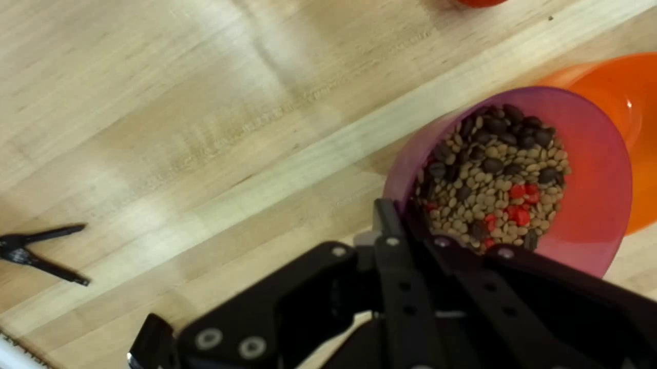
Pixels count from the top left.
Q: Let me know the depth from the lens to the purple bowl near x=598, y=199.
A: Close to 7.6 inches.
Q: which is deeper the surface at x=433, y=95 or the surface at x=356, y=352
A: The surface at x=433, y=95, it's more distant.
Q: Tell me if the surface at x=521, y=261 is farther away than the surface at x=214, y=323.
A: Yes
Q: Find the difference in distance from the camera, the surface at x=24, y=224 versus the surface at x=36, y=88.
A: Depth difference is 1.5 inches.
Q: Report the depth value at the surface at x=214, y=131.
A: 10.0 inches, roughly.
